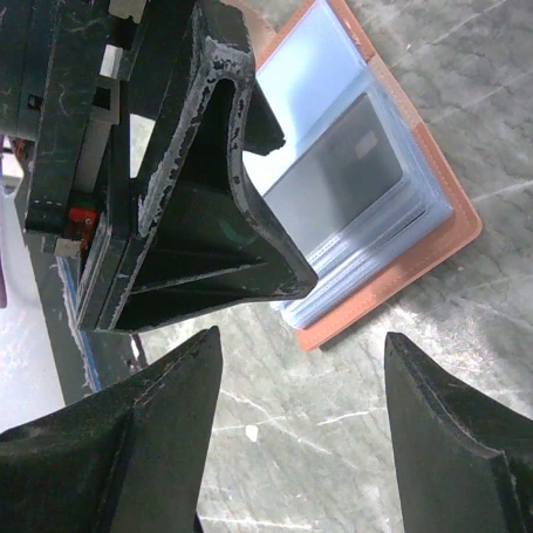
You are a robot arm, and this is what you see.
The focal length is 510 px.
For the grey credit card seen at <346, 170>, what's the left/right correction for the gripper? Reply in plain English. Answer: The arm's lateral step to align the jaws with the grey credit card seen at <346, 170> is 0.017m to the right.
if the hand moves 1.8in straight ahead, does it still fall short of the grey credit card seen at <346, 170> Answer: Yes
